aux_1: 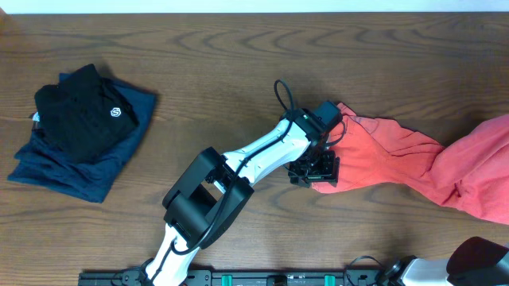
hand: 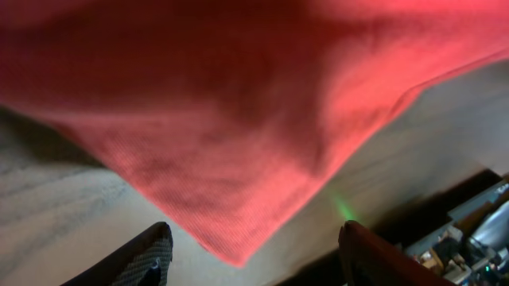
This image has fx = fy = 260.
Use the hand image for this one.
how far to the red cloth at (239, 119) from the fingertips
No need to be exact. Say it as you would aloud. Two inches
